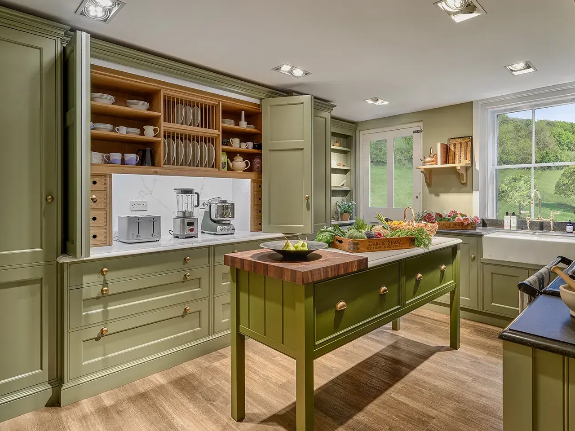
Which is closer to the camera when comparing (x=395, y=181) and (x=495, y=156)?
(x=495, y=156)

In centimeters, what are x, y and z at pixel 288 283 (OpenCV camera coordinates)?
(0, 34, 177)

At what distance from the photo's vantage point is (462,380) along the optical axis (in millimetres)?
2477

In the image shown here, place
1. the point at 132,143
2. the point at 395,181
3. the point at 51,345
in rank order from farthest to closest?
the point at 395,181 > the point at 132,143 > the point at 51,345

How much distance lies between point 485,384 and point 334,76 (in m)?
2.87

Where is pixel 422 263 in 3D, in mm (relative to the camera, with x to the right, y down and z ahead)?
(963, 341, 2502)

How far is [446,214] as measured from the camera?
14.3ft

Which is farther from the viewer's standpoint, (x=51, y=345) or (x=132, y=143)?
(x=132, y=143)

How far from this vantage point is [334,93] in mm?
3998

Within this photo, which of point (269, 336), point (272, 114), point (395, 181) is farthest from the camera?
point (395, 181)

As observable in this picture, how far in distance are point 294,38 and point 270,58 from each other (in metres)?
0.41

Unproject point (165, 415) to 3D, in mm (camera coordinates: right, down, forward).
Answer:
(-732, 1204, 2136)

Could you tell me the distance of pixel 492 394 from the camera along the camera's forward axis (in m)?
2.28

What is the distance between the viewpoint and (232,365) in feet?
6.80

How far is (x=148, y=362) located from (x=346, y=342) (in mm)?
1603

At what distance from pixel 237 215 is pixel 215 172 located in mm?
770

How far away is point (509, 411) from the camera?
0.99 metres

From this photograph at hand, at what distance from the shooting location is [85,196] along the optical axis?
223 cm

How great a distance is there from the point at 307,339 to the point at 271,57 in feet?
7.65

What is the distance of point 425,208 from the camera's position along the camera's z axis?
477 centimetres

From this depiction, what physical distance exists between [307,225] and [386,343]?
4.42ft

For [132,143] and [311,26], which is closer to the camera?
[311,26]

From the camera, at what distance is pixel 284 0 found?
2.13 metres
